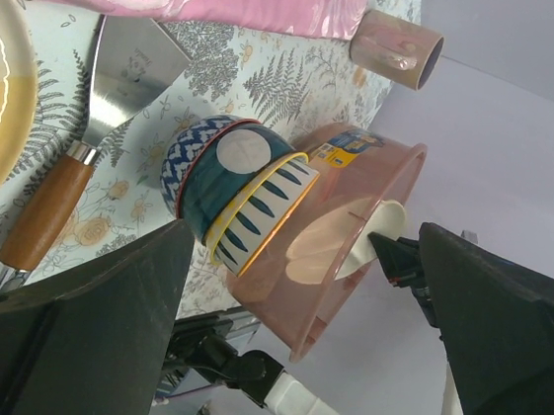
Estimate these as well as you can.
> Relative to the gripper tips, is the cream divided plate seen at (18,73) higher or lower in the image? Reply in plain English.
The cream divided plate seen at (18,73) is higher in the image.
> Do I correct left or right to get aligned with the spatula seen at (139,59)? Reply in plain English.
Aligning the TCP with the spatula seen at (139,59) requires a shift to the left.
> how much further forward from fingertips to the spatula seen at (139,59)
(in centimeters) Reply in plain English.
The axial distance from the jaws to the spatula seen at (139,59) is 15.4 cm.
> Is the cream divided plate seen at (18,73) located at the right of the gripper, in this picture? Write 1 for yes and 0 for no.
0
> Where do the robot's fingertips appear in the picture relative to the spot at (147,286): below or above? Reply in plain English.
The robot's fingertips appear above the spot at (147,286) in the picture.
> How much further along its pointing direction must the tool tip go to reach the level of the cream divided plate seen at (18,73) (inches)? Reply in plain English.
In the pointing direction, the distance still to close between the jaws and the cream divided plate seen at (18,73) is 3.4 in.
